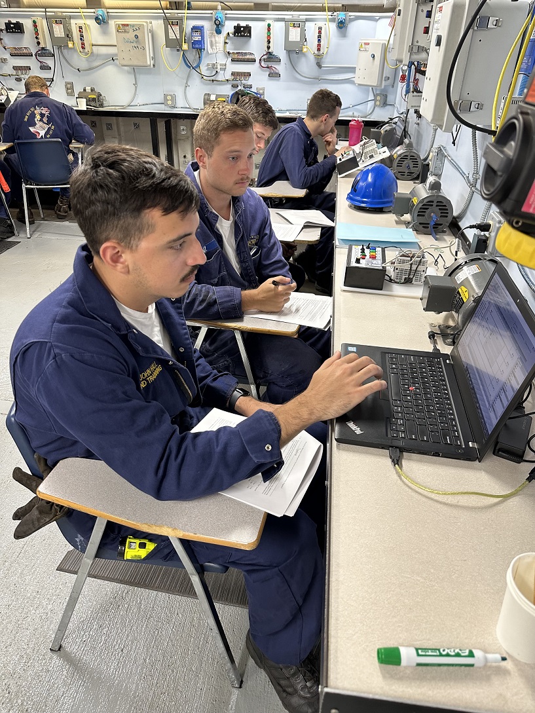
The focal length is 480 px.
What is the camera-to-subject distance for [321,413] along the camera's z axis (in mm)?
1014

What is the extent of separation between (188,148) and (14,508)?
504 centimetres

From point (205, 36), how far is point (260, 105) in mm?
2741

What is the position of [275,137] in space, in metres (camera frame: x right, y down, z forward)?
(0.06, -1.54, 3.39)

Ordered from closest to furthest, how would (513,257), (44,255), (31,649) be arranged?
1. (513,257)
2. (31,649)
3. (44,255)

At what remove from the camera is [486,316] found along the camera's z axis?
3.56 ft

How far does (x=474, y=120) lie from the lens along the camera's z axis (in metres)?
1.56

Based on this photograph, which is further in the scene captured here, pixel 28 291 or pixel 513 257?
pixel 28 291

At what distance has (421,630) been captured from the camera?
656 millimetres

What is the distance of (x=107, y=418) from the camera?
2.90 ft

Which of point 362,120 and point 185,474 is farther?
point 362,120

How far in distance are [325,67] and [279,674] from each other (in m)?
5.55

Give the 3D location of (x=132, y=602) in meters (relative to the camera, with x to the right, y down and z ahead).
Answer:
(-0.41, 0.74, 1.46)

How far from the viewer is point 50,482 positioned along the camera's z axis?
3.15ft

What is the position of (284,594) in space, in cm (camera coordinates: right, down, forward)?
(4, 51, 104)

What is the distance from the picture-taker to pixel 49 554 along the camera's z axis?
1.61 m

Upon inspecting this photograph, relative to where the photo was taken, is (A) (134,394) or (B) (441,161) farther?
(B) (441,161)

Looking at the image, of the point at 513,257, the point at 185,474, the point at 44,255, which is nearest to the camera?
the point at 513,257

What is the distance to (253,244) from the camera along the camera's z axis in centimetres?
205

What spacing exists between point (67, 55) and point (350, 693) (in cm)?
663

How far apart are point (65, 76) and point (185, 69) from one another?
4.77 ft

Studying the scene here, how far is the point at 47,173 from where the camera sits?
4.23m

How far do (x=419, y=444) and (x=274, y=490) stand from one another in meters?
0.31
